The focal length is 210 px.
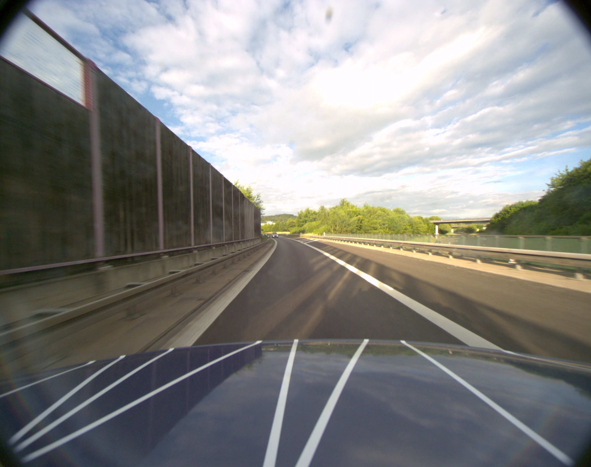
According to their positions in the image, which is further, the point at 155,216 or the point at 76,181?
the point at 155,216

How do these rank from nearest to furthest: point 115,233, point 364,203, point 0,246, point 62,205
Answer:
point 0,246 → point 62,205 → point 115,233 → point 364,203

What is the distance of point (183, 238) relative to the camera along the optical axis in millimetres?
7566

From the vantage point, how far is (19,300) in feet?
9.54

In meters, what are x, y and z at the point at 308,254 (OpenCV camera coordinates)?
(0.85, 1.33, 14.79)

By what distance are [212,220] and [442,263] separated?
1047 centimetres

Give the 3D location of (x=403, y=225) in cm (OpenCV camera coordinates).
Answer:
(3542, -348, 6864)

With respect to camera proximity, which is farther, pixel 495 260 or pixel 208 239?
pixel 208 239

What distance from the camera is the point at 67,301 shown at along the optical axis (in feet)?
11.6

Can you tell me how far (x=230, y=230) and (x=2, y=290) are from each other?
416 inches

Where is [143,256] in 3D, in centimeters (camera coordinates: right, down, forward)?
(-408, 54, 552)

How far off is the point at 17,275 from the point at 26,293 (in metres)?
0.32

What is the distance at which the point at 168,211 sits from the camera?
6.68 m

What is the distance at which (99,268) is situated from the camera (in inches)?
164

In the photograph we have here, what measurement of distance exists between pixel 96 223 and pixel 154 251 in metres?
1.89

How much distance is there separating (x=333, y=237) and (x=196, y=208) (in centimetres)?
2324

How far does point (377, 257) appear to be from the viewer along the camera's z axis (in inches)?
462

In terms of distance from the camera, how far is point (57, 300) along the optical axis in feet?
11.1

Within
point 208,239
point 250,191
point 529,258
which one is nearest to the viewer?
point 529,258

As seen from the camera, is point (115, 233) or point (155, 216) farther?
point (155, 216)

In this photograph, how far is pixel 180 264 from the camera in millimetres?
7060

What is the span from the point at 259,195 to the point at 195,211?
39.9 metres

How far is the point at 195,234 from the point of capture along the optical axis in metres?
8.47
